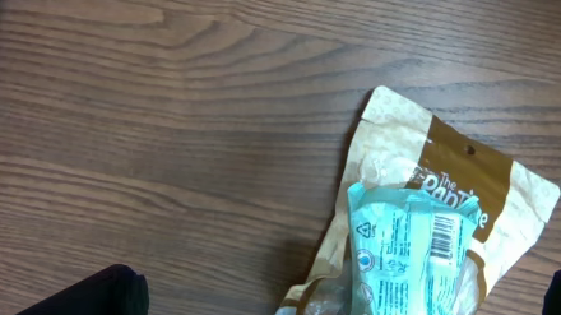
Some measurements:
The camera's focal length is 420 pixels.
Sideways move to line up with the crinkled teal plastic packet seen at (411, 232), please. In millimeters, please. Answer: 43 to the right
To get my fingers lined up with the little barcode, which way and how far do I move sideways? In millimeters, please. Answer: 63 to the right
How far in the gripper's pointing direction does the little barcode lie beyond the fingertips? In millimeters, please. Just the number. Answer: 128
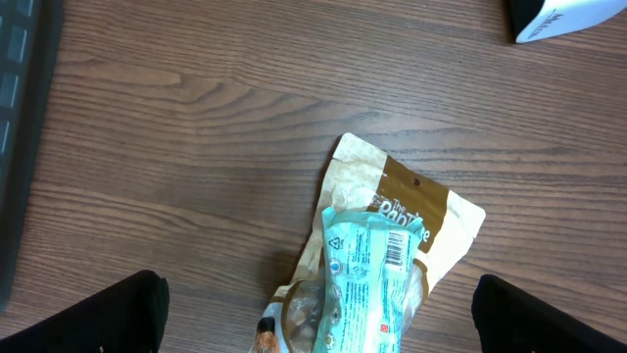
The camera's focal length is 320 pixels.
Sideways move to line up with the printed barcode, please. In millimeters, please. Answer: 64 to the right
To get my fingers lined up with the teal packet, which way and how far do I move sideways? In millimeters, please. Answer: 43 to the right
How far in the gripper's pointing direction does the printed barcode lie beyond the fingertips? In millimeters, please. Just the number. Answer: 128
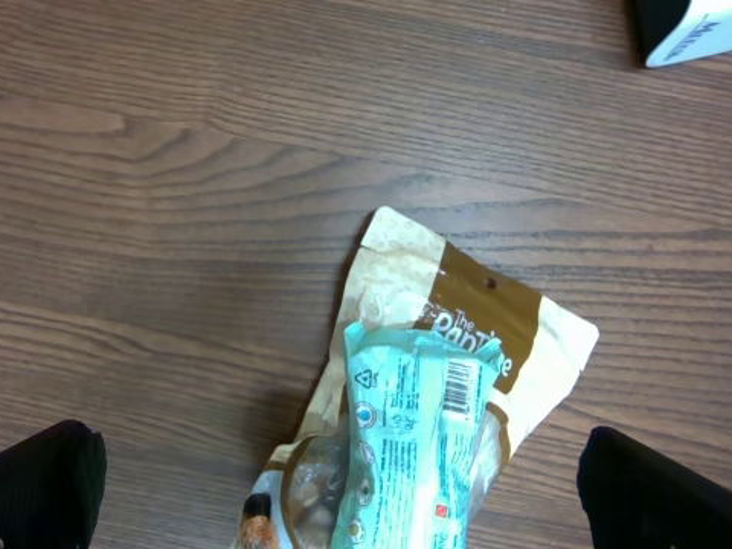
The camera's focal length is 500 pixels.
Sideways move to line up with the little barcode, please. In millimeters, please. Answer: 62 to the right
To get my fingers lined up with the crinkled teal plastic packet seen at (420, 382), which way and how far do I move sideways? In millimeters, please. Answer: 43 to the right
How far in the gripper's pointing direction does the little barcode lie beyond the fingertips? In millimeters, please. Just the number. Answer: 128
